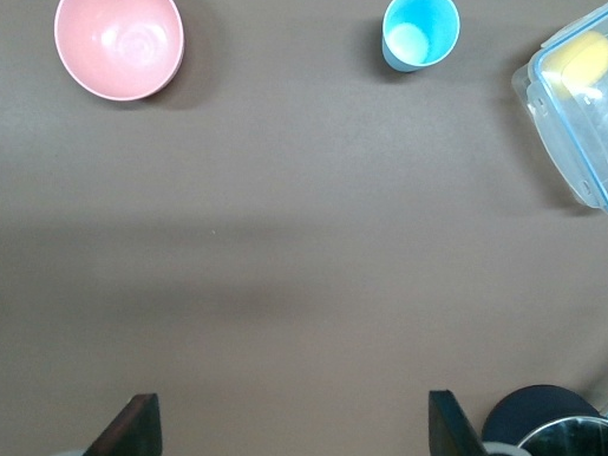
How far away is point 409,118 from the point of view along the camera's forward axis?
539mm

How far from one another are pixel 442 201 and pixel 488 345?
19.7 centimetres

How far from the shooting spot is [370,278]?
0.57 metres

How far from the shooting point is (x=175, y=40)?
50.6cm

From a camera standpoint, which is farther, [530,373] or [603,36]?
[530,373]

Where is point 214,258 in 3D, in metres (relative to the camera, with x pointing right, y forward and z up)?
(-0.110, 0.571, -0.037)

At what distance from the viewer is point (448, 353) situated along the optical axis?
1.890ft

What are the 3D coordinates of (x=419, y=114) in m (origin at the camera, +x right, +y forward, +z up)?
(0.138, 0.537, 0.135)

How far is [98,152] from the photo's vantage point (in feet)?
1.83

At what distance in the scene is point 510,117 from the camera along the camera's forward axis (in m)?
0.53

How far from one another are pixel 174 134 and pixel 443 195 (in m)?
0.33

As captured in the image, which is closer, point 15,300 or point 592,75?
point 592,75

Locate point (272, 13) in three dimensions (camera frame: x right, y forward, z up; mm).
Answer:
(-36, 529, 247)

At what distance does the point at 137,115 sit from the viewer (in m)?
0.55

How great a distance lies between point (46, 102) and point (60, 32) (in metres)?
0.10

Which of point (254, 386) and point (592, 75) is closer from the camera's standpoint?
point (592, 75)

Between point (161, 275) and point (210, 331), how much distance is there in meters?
0.09

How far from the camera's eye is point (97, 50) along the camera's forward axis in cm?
52.0

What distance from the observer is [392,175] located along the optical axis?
1.799ft

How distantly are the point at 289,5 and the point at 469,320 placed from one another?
17.30 inches

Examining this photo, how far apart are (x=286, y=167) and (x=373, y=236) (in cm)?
13.6
